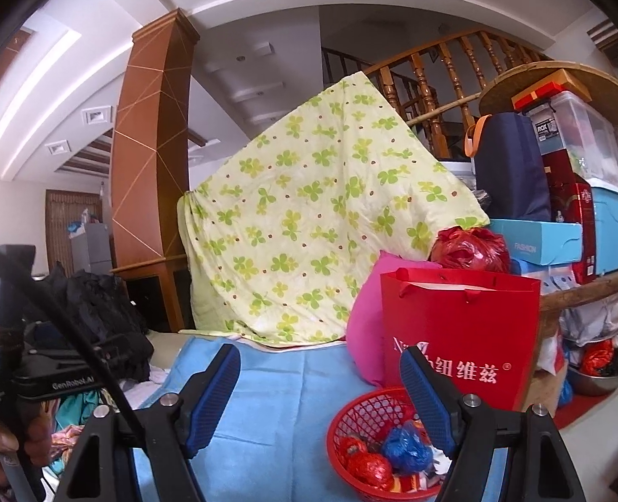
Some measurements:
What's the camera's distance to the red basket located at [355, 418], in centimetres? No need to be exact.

39 centimetres

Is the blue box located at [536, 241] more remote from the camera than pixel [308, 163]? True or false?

false

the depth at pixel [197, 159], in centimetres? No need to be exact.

442 centimetres

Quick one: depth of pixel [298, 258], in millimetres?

1307 millimetres

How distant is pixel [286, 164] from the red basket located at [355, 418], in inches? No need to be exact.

48 inches

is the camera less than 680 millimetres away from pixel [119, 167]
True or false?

false

